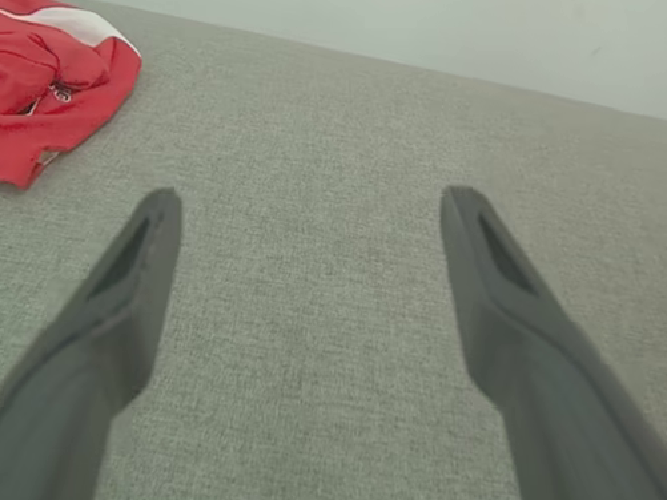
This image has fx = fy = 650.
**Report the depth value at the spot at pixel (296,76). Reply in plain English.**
Somewhere near 407mm.

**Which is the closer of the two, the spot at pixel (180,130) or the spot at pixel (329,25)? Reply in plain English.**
the spot at pixel (180,130)

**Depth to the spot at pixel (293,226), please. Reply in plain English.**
281mm from the camera.

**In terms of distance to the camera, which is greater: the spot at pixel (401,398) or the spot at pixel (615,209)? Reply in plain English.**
The spot at pixel (615,209), it's more distant.

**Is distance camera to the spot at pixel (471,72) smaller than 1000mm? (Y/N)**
Y

